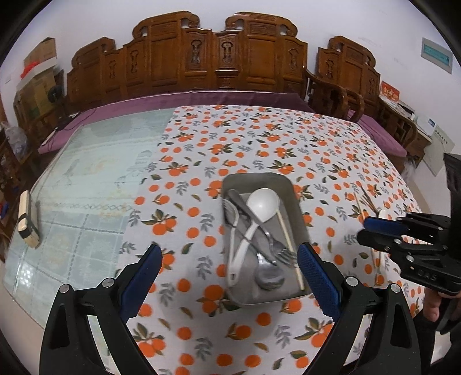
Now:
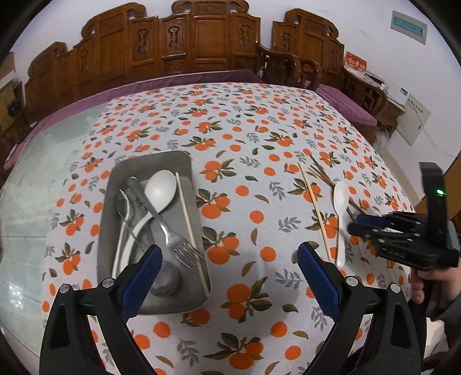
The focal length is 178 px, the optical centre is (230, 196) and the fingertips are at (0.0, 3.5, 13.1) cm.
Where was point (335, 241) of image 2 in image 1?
[378, 256]
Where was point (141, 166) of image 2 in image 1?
[244, 182]
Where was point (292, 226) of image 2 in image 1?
[352, 241]
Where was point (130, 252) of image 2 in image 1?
[244, 253]
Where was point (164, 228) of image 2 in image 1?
[268, 236]
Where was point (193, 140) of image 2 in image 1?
[275, 164]
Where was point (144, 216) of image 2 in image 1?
[250, 225]
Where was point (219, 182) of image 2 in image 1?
[302, 202]
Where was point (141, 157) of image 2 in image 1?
[246, 174]
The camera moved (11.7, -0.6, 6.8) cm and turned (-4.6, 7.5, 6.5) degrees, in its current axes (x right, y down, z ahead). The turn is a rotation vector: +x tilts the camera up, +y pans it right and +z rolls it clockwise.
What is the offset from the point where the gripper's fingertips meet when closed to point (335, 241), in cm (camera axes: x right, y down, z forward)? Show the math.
In image 1: (378, 256)
Lens distortion: too large to triangulate
Estimated depth: about 23.3 cm
Right of the camera: about 16.3 cm
Down from the camera: about 6.9 cm
From the fingertips = (right, down, depth) - fingertips = (16.3, 6.9, 23.3) - (0.0, 3.5, 13.1) = (16.3, 3.4, 10.2) cm
Would closing now pinch that exact spot? no
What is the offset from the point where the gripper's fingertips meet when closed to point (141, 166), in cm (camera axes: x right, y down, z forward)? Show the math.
In image 1: (244, 182)
Lens distortion: too large to triangulate
Estimated depth: about 24.5 cm
Right of the camera: about -13.6 cm
Down from the camera: about -4.5 cm
From the fingertips = (right, down, depth) - fingertips = (-13.6, -4.5, 24.5) - (0.0, 3.5, 13.1) = (-13.6, -8.0, 11.4) cm
Would closing now pinch that exact spot? no
